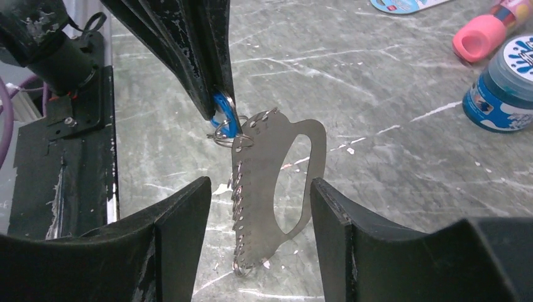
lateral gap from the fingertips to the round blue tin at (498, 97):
215 millimeters right
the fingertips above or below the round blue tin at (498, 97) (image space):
below
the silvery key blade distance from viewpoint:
165 millimeters
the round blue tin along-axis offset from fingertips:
116 millimeters
